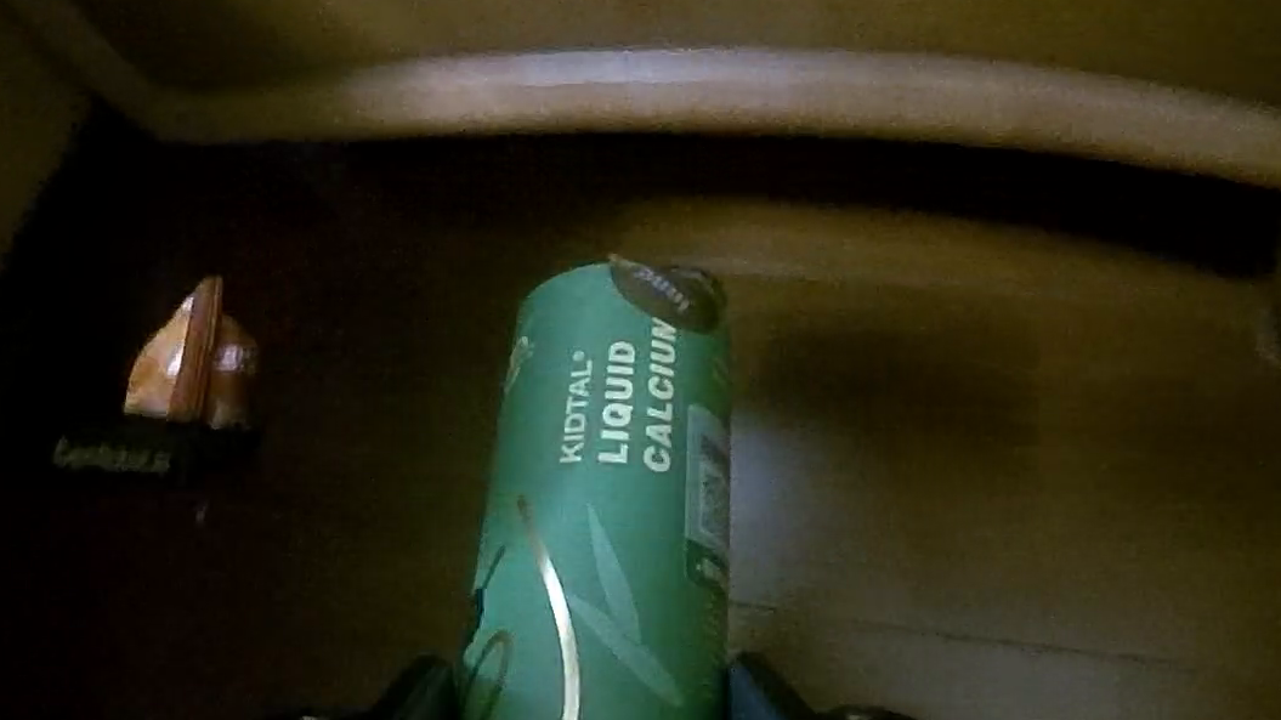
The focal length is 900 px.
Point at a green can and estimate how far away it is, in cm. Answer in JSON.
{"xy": [589, 675], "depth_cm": 12.5}
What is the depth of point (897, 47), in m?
0.222
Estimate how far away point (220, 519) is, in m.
0.412
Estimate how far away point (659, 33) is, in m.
0.242
